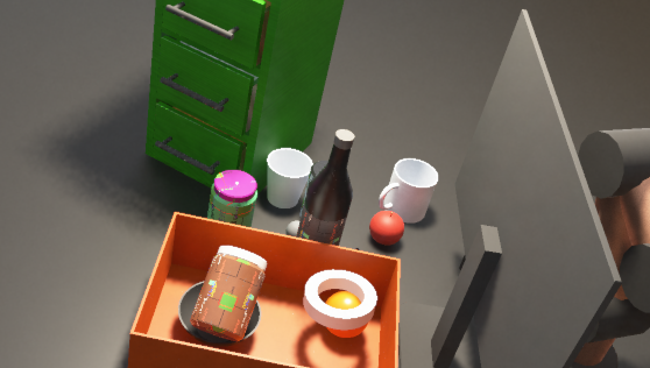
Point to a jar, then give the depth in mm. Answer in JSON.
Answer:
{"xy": [230, 294], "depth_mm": 1198}

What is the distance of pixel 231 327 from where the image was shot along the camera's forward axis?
119.0 centimetres

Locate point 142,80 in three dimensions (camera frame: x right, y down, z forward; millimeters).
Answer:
(-409, -232, 1792)

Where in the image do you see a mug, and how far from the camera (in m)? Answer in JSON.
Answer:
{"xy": [407, 195], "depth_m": 1.552}

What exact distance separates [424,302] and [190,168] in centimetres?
50.9

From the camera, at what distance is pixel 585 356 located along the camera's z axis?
1.338m

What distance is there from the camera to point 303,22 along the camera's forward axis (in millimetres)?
1387

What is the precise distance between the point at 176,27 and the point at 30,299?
1.684ft

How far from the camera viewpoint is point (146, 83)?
1.788 meters

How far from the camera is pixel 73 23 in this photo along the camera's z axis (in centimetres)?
191.9

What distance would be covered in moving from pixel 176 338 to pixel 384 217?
17.96 inches

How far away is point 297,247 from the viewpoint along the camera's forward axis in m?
1.334

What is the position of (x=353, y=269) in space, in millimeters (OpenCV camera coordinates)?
(48, 144, 1353)

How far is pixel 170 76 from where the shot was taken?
1.444m

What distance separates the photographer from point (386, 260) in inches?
52.48
